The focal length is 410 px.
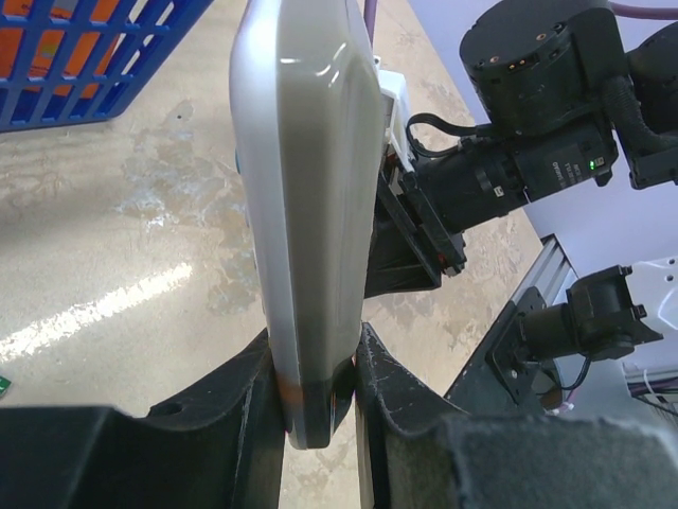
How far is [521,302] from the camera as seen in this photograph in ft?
1.850

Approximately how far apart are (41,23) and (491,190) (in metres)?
0.245

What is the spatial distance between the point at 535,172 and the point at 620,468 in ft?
0.831

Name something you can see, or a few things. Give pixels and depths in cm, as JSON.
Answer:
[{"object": "remote control", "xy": [307, 212], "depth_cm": 7.0}]

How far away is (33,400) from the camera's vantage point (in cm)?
20.0

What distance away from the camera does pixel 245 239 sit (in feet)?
1.033

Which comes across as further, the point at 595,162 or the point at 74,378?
the point at 595,162

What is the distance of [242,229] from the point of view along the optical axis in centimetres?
31.5

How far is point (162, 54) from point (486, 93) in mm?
178

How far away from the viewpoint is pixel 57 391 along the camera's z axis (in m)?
0.207

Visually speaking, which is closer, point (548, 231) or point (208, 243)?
point (208, 243)

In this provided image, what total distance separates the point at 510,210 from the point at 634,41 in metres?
0.514

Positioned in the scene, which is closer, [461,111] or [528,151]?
[528,151]

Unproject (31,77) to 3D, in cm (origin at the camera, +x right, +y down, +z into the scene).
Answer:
(-15.1, -8.6, 19.6)

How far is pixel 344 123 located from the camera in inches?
2.58

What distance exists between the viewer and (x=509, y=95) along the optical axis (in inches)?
8.45

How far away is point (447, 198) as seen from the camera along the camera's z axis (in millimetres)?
279

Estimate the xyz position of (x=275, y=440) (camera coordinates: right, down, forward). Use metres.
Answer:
(-0.017, 0.045, 0.102)
